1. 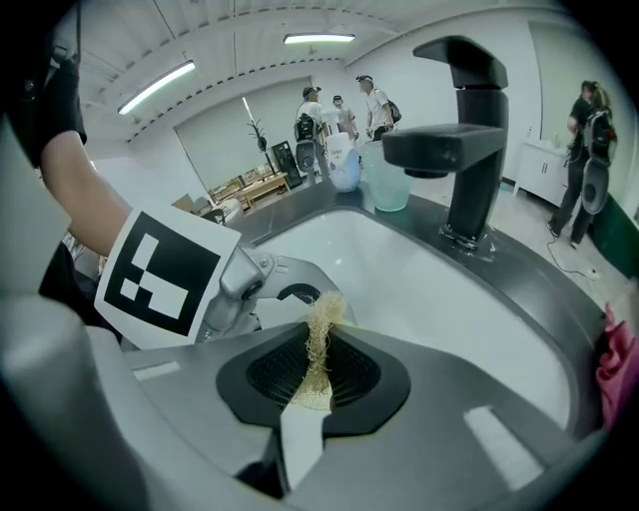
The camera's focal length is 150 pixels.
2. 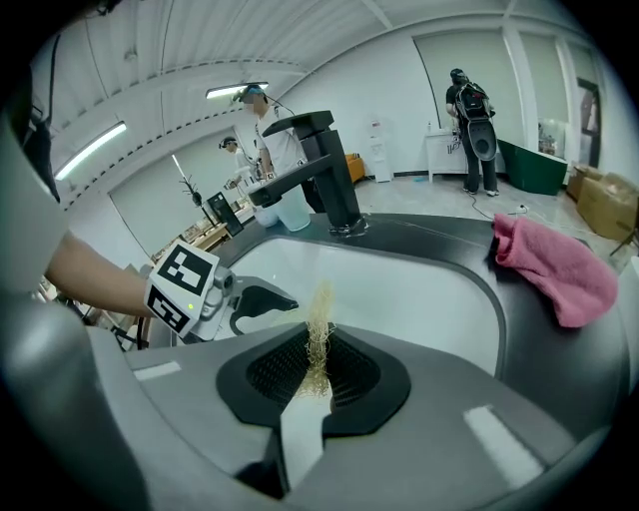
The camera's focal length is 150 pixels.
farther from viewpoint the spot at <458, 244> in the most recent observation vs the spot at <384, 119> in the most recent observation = spot at <384, 119> in the most recent observation
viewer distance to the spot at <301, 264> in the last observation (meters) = 0.297
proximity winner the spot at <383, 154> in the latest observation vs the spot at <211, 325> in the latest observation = spot at <211, 325> in the latest observation
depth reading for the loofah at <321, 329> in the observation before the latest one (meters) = 0.092
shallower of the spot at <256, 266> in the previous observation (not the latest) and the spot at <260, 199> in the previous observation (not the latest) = spot at <256, 266> in the previous observation (not the latest)
